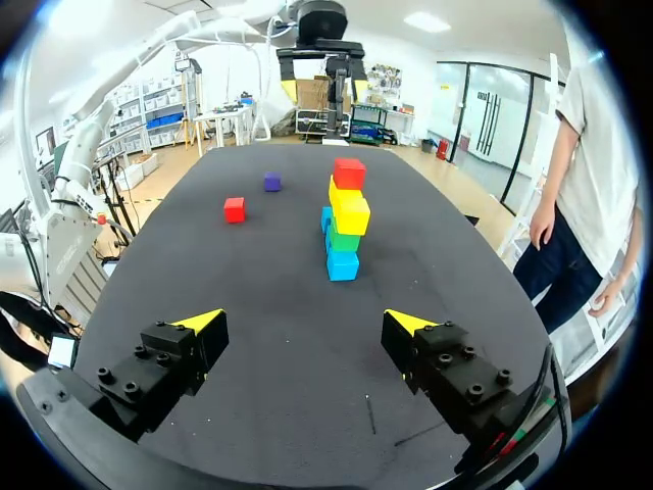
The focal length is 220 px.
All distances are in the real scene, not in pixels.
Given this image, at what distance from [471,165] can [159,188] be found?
5101 millimetres

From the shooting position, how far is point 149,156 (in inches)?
94.60

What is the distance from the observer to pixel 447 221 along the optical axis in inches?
15.10

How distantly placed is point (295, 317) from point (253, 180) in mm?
348

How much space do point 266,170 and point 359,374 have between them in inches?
18.57

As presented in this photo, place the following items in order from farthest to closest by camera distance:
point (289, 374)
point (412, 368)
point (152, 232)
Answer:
1. point (152, 232)
2. point (289, 374)
3. point (412, 368)

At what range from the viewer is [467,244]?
1.072 feet

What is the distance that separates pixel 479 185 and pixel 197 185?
13.683ft

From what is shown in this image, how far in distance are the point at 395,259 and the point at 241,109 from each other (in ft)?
8.066

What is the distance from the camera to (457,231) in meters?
0.357

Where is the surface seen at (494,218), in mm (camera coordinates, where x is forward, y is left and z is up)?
(2072, -2375, 249)

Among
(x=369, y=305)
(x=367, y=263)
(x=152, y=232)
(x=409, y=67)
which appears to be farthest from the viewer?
(x=409, y=67)

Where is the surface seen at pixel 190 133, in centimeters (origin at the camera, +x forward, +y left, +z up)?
(344.0, 244.2, 209.5)

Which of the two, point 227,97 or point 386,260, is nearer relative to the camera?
point 386,260

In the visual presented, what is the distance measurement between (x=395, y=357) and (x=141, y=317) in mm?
261

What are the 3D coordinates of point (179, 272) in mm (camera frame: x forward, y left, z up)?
(244, 176, -45)

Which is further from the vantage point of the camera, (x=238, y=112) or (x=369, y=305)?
(x=238, y=112)

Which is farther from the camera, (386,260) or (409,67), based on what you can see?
(409,67)

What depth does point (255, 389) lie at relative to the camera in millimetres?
149

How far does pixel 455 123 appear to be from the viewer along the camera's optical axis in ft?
10.754

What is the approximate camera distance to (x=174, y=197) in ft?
1.293

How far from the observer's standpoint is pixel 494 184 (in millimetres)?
2648

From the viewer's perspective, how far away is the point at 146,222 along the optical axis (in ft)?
1.059
